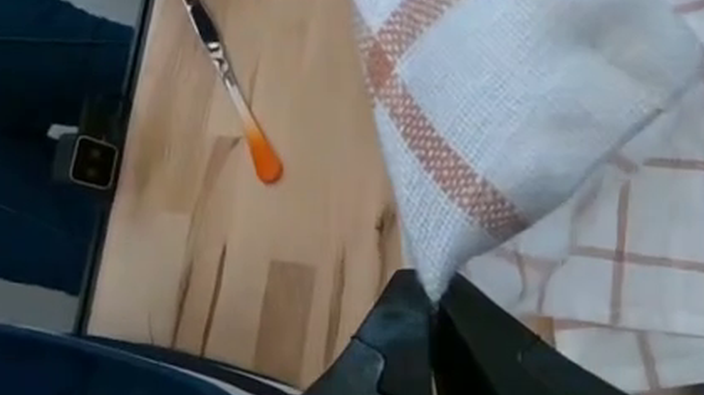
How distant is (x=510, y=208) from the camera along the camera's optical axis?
10.3 centimetres

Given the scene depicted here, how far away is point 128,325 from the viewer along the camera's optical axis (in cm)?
48.3

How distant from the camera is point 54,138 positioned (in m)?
0.822

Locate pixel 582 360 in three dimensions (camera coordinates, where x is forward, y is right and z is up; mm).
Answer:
(329, 145, -103)

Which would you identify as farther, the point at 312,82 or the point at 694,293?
the point at 312,82

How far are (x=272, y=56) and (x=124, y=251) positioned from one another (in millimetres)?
224

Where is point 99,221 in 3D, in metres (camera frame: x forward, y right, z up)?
(0.523, -0.241, -0.023)

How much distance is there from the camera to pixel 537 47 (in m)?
0.105

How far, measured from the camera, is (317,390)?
0.060 meters

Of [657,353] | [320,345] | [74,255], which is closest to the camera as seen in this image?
[657,353]

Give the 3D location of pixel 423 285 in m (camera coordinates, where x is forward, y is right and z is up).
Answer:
(0.093, 0.012, -0.015)

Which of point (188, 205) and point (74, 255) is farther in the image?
point (74, 255)

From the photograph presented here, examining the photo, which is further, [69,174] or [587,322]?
[69,174]

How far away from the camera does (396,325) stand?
0.076 meters

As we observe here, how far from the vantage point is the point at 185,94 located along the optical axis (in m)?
0.512

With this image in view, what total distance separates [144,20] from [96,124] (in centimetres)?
12.3

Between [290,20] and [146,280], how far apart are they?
0.865 ft

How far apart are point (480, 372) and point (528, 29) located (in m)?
0.071

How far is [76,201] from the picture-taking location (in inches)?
29.51

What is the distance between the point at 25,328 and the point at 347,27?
328 mm

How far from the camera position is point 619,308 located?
0.326 m

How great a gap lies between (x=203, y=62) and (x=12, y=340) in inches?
10.98

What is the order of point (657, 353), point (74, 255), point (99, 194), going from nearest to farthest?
1. point (657, 353)
2. point (99, 194)
3. point (74, 255)
